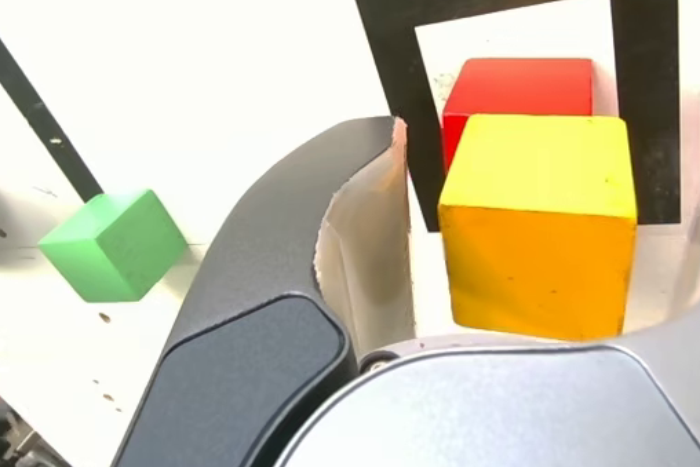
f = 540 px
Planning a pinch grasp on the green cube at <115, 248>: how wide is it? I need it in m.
0.055
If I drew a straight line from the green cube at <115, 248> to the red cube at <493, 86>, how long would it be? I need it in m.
0.188
